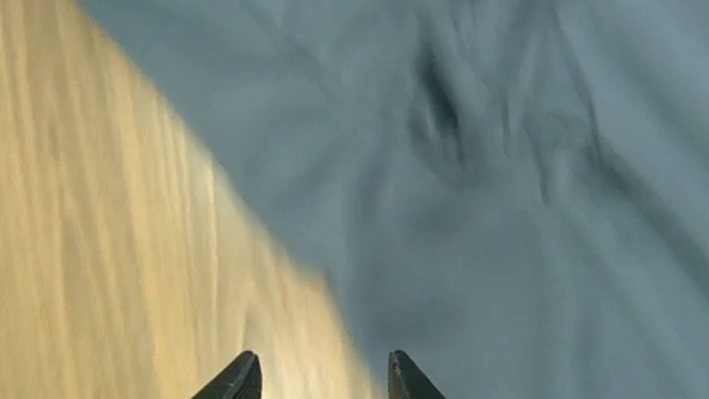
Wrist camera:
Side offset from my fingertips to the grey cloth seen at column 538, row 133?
Right by 8cm.
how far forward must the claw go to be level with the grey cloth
About 10cm.
